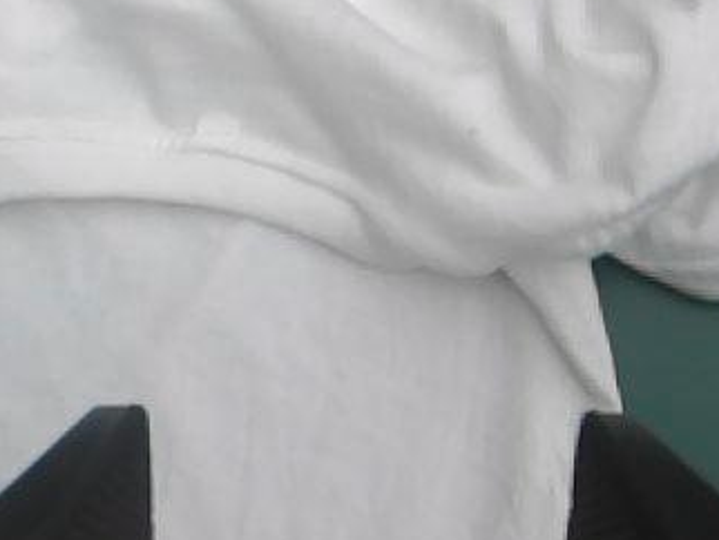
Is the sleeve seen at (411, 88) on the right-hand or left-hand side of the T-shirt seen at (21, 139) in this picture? Right
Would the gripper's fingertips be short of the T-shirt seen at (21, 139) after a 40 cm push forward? No
